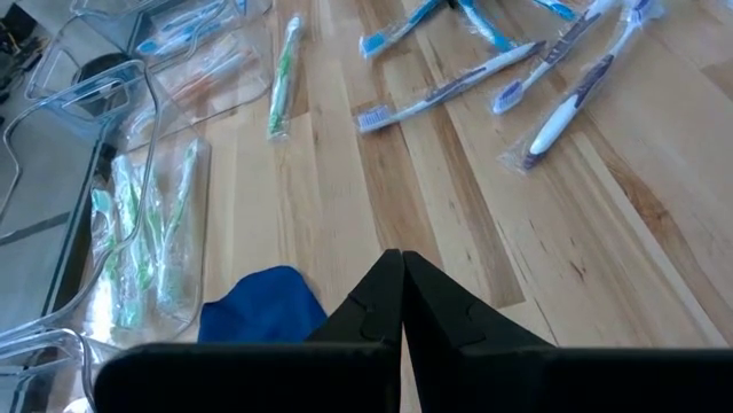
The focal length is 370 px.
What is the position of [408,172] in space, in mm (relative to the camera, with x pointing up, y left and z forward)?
(31, -33, 316)

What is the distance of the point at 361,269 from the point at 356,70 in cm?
23.0

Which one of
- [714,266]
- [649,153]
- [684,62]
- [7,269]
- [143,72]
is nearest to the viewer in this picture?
[714,266]

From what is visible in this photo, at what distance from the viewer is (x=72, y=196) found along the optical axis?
429 millimetres

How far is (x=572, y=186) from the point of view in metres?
0.264

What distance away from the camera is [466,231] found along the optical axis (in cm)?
27.3

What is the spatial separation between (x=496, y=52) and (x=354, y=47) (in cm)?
16.1

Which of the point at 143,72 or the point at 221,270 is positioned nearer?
the point at 221,270

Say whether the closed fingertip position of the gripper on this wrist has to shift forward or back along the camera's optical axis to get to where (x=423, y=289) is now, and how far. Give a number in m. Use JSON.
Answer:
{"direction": "back", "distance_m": 0.030}

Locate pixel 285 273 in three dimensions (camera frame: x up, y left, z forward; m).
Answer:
(-0.052, 0.068, 0.303)

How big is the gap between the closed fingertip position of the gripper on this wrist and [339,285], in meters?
0.183

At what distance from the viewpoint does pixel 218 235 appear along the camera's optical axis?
1.149ft

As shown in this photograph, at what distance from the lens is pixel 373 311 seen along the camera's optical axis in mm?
69

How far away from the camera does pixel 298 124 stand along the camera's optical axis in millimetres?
392

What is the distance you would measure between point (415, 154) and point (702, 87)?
214 mm

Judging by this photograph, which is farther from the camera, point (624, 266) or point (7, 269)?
point (7, 269)

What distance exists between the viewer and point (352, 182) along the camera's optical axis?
1.084 ft

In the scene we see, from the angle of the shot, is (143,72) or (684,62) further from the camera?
(143,72)

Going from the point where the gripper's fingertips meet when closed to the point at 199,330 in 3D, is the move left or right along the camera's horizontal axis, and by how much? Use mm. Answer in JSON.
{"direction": "left", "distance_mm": 143}

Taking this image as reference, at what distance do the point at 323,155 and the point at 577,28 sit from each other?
252 millimetres

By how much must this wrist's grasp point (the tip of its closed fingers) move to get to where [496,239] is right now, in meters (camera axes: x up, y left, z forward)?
(-0.002, -0.081, 0.154)

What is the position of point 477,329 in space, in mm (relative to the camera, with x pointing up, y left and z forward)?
(-20, -18, 62)

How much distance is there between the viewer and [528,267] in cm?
24.7

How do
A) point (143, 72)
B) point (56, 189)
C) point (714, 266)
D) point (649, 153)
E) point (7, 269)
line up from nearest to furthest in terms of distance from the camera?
point (714, 266) < point (649, 153) < point (143, 72) < point (7, 269) < point (56, 189)

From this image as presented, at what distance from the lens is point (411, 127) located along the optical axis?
33.9cm

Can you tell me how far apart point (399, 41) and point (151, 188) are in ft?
1.031

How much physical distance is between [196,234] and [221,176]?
0.225 ft
